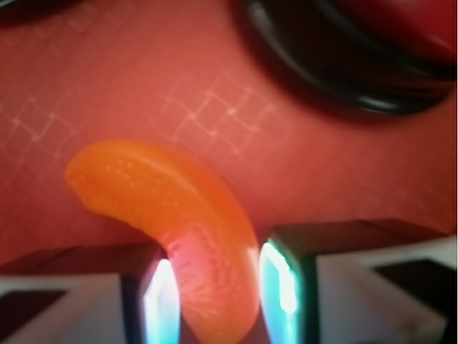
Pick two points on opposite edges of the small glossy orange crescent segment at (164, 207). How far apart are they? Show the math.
Actual size ~ 6.7 cm
Edge pixels: (108, 141), (257, 314)
Apparent size = sqrt((257 - 108)**2 + (314 - 141)**2) = 228 px
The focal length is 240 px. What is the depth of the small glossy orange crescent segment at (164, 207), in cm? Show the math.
Distance = focal length * actual size / apparent size = 240 * 6.7 / 228 = 7.1 cm
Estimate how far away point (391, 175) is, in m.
0.081
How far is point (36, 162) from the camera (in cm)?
7.2
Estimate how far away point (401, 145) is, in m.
0.081
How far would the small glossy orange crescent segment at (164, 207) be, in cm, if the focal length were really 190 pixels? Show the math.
Distance = focal length * actual size / apparent size = 190 * 6.7 / 228 = 5.6 cm
